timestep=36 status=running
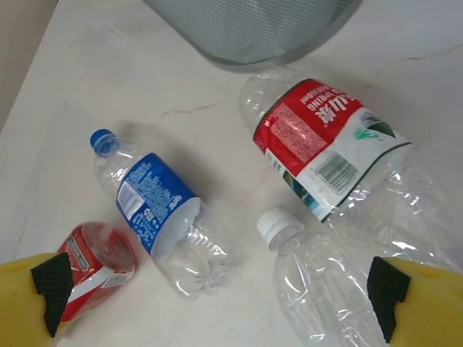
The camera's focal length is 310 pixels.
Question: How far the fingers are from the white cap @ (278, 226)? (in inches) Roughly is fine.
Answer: It's 6in.

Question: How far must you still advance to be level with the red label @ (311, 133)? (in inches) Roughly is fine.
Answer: About 6in, forward only.

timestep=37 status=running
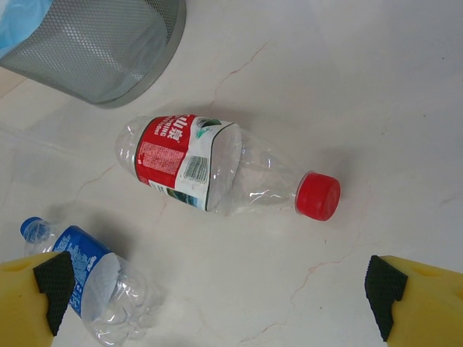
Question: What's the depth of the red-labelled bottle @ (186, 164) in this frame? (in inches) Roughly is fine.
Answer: 11in, roughly.

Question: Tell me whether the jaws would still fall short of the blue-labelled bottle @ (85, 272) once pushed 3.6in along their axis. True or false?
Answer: true

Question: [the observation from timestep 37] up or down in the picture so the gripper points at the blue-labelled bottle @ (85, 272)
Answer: Down, in its own frame.

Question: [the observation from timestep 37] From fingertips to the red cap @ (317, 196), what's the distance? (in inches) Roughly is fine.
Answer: It's 5in.

